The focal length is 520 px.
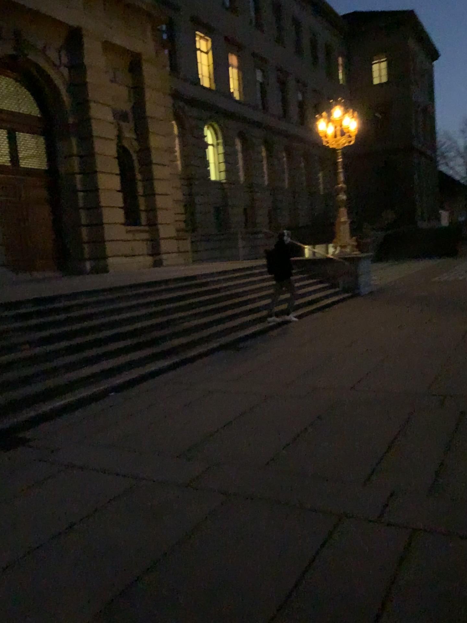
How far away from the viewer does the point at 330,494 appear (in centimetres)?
323

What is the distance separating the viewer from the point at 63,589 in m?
2.52

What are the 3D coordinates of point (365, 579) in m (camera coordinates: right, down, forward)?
(0.61, 1.27, 2.40)

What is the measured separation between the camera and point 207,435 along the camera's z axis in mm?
4445

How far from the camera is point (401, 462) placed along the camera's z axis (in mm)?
3598

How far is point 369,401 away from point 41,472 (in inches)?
117

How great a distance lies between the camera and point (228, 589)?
2412 millimetres

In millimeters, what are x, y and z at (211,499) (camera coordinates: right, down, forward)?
(-133, 1237, 3307)

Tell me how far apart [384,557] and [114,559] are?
138cm

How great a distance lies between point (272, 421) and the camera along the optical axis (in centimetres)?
468

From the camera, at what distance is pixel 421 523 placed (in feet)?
9.24

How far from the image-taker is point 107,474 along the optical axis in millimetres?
3830

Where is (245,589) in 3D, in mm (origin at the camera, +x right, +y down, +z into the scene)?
(61, 1317, 2404)

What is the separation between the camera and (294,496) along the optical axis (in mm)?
3240
